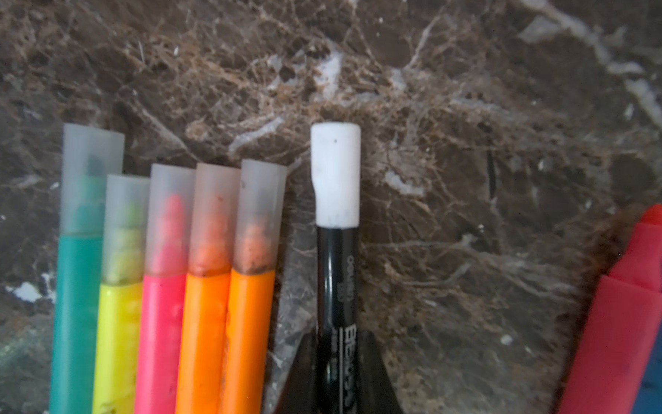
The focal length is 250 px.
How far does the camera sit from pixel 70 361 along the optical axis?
0.300 ft

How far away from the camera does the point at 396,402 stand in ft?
0.205

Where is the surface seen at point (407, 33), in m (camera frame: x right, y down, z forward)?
(0.027, -0.057, 0.087)

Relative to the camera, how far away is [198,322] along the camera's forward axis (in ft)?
0.285

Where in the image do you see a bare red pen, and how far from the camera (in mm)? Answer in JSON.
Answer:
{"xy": [619, 323], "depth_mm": 79}

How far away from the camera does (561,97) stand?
0.281 feet

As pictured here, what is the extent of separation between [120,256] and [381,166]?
97 millimetres

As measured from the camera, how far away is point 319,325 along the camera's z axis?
0.082 meters

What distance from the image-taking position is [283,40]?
9.1 centimetres

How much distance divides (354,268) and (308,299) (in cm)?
2.8

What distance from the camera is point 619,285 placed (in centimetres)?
8.0

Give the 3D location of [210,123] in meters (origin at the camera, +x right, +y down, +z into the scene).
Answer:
(-0.045, -0.029, 0.095)

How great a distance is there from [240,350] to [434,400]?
7.7cm

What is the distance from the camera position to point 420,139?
90 mm

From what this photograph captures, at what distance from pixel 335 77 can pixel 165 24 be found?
66 mm

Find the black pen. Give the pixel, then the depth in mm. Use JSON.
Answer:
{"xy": [335, 285], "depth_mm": 79}
